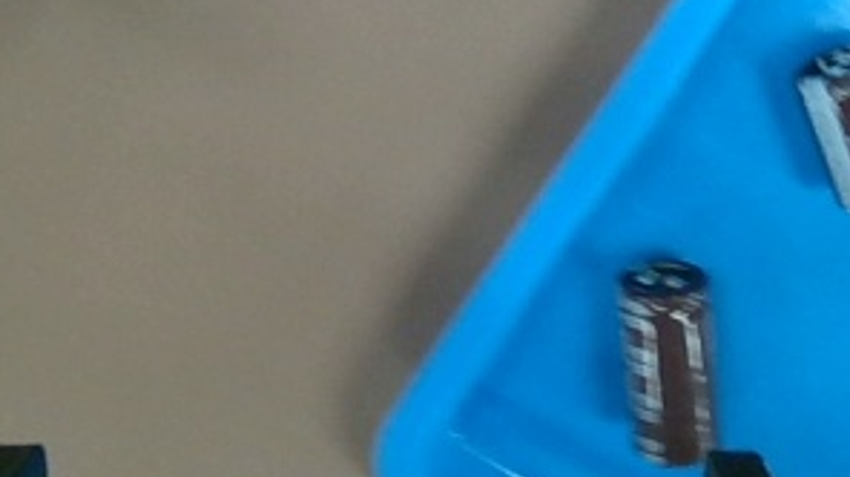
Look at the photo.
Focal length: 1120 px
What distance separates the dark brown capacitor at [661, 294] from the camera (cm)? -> 35.1
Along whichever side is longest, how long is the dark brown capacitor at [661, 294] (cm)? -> 6.6
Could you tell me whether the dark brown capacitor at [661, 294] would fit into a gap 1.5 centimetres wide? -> no
